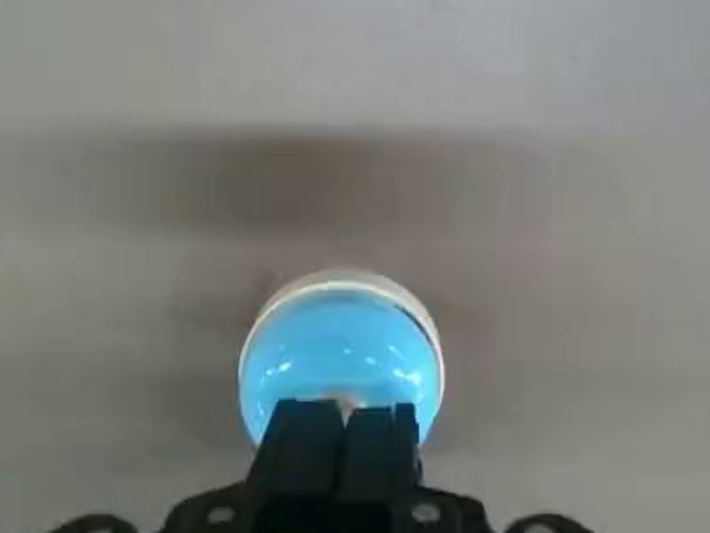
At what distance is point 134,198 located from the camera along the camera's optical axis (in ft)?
0.672

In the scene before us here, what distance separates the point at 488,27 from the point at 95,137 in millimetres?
119

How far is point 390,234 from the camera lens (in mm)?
206

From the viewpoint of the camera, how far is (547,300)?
0.691 feet

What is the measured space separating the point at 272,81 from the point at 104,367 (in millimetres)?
105

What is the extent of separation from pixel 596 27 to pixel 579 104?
2.2 cm

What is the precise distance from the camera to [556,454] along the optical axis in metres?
0.225

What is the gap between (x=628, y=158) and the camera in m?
0.198

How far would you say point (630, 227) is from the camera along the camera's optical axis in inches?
8.01

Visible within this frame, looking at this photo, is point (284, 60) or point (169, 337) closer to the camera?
point (284, 60)

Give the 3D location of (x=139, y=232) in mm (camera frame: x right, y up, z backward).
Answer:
(-65, 11, -208)

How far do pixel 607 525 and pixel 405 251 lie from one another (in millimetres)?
119

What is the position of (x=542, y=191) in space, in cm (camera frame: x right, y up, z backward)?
(5.7, 2.3, -20.1)

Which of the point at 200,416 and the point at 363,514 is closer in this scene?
the point at 363,514

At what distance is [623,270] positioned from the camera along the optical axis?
207 mm

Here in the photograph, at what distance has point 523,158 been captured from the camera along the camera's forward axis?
19.8 cm

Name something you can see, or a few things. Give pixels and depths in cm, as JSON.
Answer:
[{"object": "blue dome", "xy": [340, 360], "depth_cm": 18.6}]
